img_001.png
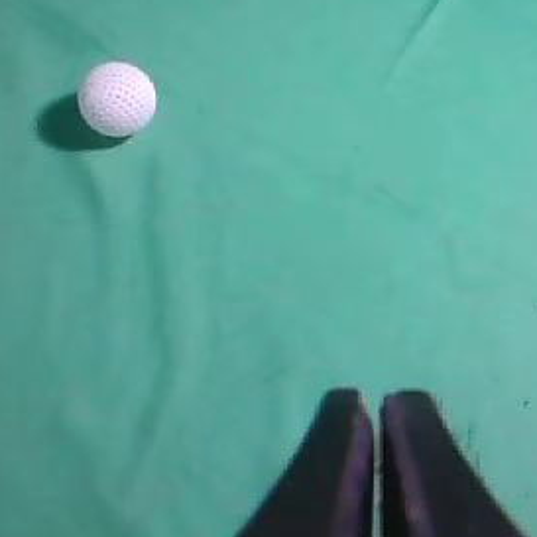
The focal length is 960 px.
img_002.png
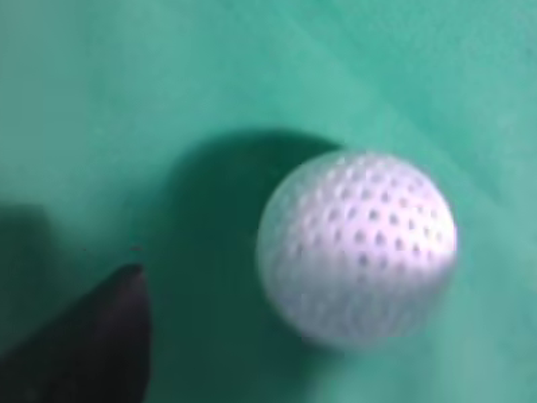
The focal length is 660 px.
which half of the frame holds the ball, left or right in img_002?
right
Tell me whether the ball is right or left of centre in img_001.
left
